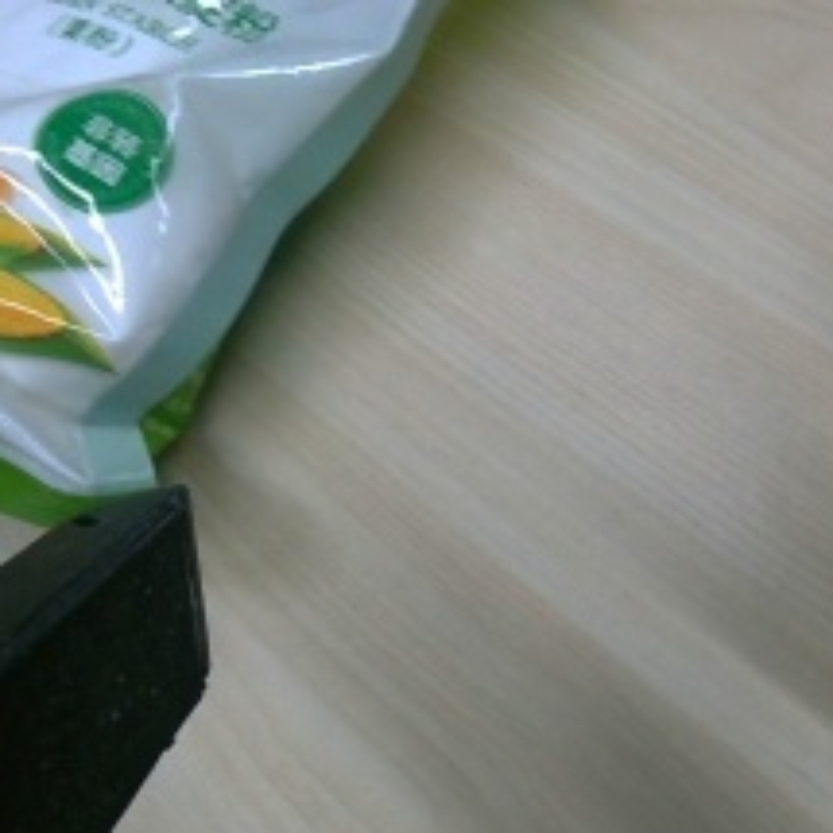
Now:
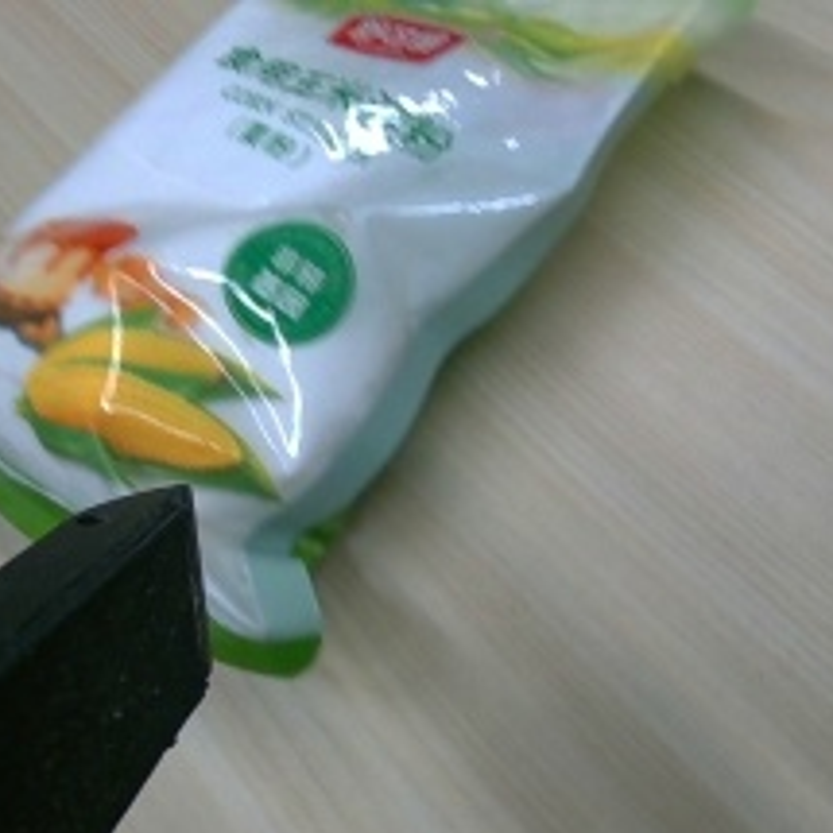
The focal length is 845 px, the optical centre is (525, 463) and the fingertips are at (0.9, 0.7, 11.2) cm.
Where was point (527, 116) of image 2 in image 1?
out of view
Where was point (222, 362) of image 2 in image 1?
[41, 233]
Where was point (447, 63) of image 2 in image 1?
out of view
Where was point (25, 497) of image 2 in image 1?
out of view
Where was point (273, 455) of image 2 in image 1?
[100, 322]
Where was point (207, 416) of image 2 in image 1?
[25, 284]
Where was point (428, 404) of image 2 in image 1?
[268, 282]
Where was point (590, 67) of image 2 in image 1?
out of view
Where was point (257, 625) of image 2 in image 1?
[86, 482]
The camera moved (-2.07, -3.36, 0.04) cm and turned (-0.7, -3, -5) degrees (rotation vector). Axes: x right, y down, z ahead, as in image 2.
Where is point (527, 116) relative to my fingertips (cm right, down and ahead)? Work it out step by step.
In image 1: out of view, so can't triangulate
Depth ≈ 18.7 cm
Right of the camera = (x − centre x) × depth / focal length = (527 − 525) × 18.7 / 845 = 0.0 cm
Down from the camera = (y − centre y) × depth / focal length = (116 − 463) × 18.7 / 845 = -7.7 cm
From the fingertips = (right, down, depth) − fingertips = (0.0, -7.7, 18.7) − (0.9, 0.7, 11.2) = (-0.9, -8.4, 7.5) cm
Would closing now pinch that exact spot? no
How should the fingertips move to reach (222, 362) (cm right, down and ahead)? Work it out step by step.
In image 1: (41, 233)
Lens distortion: small
Corrected for the turn = (41, 233) rotated by (0.7, 3, 5) degrees = (118, 190)
Parallax in y = 190 − 362 = -172 px
Pixels from centre = 190 − 463 = -273 px
Depth = (focal length × move down − pixels from centre × move ahead) / parallax = (845 × (-3.36) − (-273) × 0.04) / (-172) = (-2839.2 − (-10.92)) / (-172) = -2828.28 / (-172) = 16.4 cm
Right of the camera = (x − centre x) × depth / focal length = (222 − 525) × 16.4 / 845 = -5.9 cm
Down from the camera = (y − centre y) × depth / focal length = (362 − 463) × 16.4 / 845 = -2.0 cm
From the fingertips = (right, down, depth) − fingertips = (-5.9, -2.0, 16.4) − (0.9, 0.7, 11.2) = (-6.8, -2.7, 5.2) cm
Would closing now pinch that exact spot? no
